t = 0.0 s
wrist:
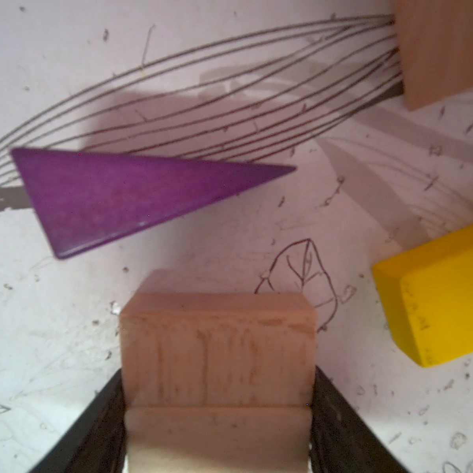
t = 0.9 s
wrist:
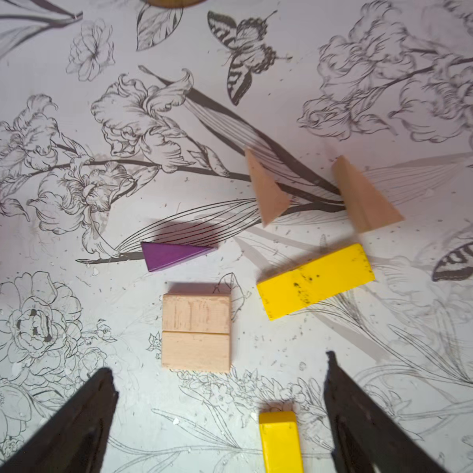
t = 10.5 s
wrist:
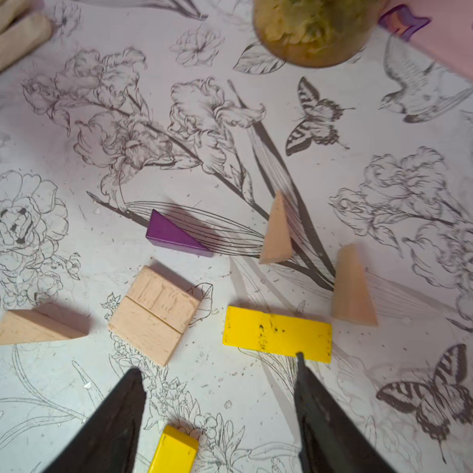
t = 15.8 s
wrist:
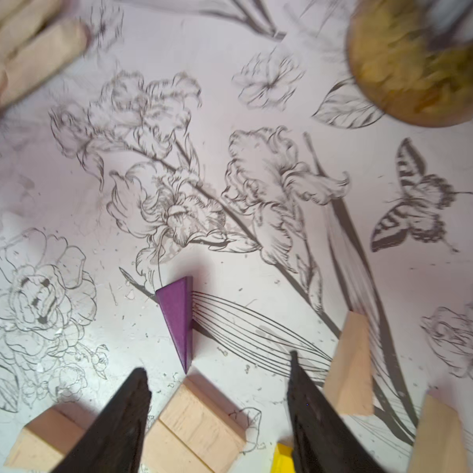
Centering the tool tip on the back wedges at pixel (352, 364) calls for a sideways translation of 90 millimeters right.
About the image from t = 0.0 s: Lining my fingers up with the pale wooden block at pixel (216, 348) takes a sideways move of 1 millimeter left.
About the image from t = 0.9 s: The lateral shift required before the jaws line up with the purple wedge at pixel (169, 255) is 42 millimeters left.
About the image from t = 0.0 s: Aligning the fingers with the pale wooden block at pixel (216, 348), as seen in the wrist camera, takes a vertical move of 23 millimeters up.
